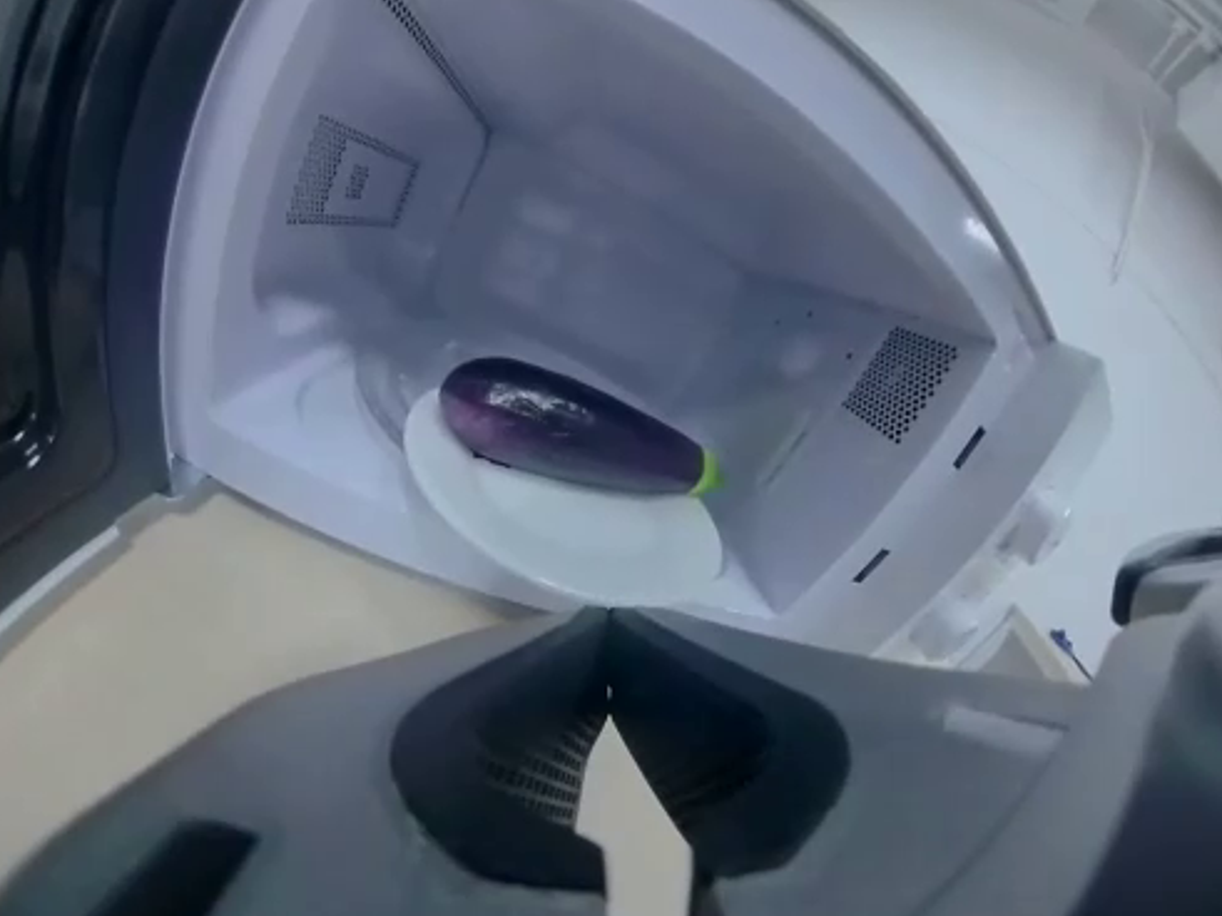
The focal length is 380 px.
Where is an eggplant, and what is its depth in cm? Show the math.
Location: (566, 426)
Edge pixels: (562, 481), (593, 389)
Size in pixels = sqrt((593 - 562)^2 + (481 - 389)^2) = 97 px
Actual size ≈ 3.9 cm
Depth = focal length * actual size / size in pixels = 380 * 3.9 / 97 = 15.3 cm
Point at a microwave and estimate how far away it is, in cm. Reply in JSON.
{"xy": [556, 172], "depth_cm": 29.0}
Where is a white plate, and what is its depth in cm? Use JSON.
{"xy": [521, 541], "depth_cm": 13.4}
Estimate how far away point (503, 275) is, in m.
0.328
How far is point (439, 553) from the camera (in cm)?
13.8
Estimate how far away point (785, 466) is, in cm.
22.0
